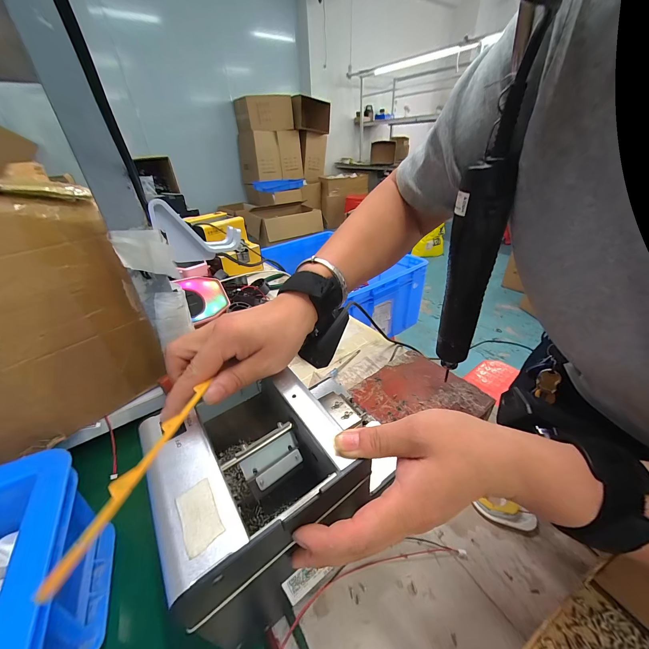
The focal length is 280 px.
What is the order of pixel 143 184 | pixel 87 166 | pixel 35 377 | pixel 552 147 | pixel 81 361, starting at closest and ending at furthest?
pixel 552 147, pixel 87 166, pixel 35 377, pixel 81 361, pixel 143 184

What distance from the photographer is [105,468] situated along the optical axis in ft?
1.126

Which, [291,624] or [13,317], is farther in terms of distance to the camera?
[13,317]

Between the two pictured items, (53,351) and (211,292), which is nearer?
(53,351)

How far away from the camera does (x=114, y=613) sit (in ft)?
0.752

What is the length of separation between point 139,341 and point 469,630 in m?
0.429

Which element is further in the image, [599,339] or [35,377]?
[35,377]

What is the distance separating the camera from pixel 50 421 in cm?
30.5

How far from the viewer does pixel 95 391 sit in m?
0.335

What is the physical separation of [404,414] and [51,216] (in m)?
0.409

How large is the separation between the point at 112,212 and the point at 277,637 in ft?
1.172

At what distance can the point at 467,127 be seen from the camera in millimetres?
220

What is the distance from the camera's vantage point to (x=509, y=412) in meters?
0.220

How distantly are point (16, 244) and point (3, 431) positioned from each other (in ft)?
0.612

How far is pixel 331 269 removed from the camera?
0.261 metres

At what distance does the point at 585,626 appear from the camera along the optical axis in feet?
0.657

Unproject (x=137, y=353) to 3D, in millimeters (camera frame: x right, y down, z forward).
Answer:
(-242, 38, 360)

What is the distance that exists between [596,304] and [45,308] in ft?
1.562

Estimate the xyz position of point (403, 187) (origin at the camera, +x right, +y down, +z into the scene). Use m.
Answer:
(0.082, -0.141, 0.285)

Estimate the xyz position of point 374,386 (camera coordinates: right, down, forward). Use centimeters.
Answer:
(6.7, 8.2, 36.8)

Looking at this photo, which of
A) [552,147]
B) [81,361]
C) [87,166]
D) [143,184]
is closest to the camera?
[552,147]

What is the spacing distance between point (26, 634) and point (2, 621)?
17 mm

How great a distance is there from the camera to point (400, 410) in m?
0.333
